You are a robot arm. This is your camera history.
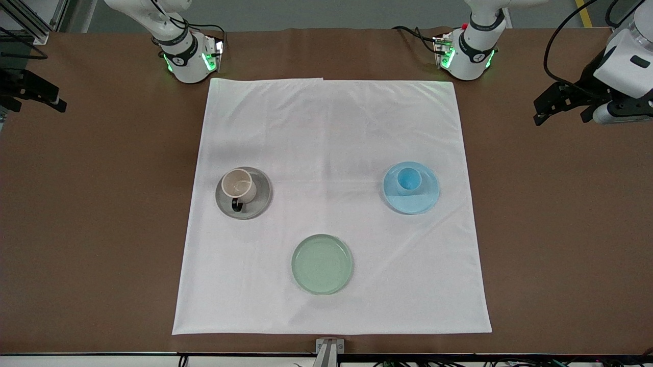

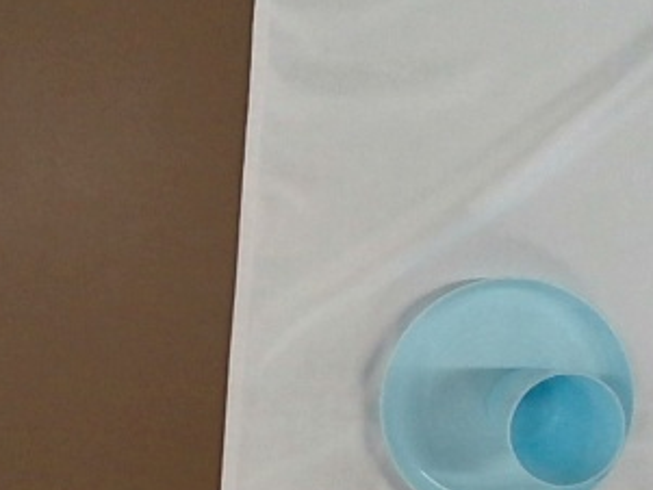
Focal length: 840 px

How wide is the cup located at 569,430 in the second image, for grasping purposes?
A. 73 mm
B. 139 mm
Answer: A
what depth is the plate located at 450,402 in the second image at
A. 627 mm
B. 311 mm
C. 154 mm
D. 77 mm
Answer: A
